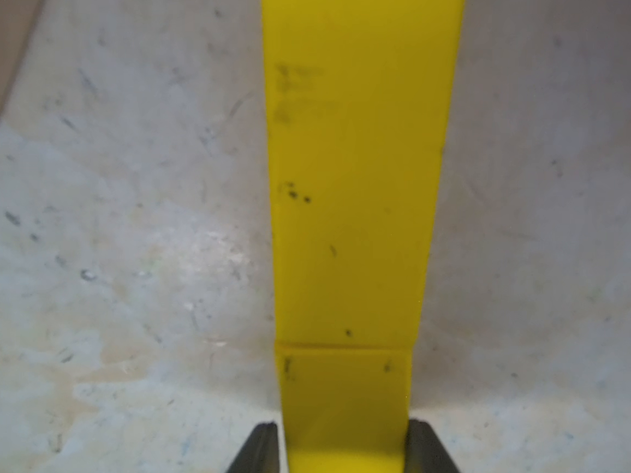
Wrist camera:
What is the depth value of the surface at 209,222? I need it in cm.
8 cm
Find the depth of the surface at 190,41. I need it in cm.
7 cm
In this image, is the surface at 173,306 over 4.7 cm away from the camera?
yes
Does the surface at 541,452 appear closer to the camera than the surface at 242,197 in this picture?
no
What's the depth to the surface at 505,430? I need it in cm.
10 cm
